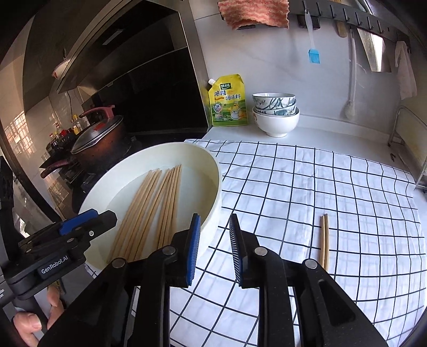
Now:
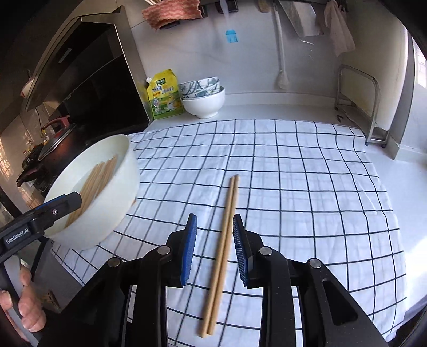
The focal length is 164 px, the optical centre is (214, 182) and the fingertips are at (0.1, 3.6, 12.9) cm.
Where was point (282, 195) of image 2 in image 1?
[361, 238]
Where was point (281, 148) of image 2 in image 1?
[356, 188]
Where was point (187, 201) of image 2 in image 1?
[283, 239]
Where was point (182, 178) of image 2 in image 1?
[272, 211]
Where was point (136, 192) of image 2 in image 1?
[218, 219]
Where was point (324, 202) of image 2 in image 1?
[387, 246]
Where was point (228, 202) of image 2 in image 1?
[323, 244]
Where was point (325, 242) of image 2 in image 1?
[385, 281]
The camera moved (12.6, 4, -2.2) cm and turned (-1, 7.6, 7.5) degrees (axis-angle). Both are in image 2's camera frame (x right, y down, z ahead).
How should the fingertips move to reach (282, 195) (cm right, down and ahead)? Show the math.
Same point in image 1: (361, 238)
Lens distortion: too large to triangulate
Estimated depth ≈ 23.1 cm
Right of the camera ≈ 10.2 cm
Down from the camera ≈ 2.0 cm
Offset = (right, down, depth) - fingertips = (10.2, 2.0, 23.1) - (0.1, 3.6, 12.9) = (10.1, -1.6, 10.2) cm
Would the fingertips close on that exact spot? no
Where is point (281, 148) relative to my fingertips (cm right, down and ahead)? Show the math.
Same point in image 1: (356, 188)
Lens distortion: too large to triangulate
Estimated depth ≈ 30.4 cm
Right of the camera ≈ 13.4 cm
Down from the camera ≈ -6.7 cm
Offset = (right, down, depth) - fingertips = (13.4, -6.7, 30.4) - (0.1, 3.6, 12.9) = (13.3, -10.3, 17.5) cm
Would the fingertips close on that exact spot? no
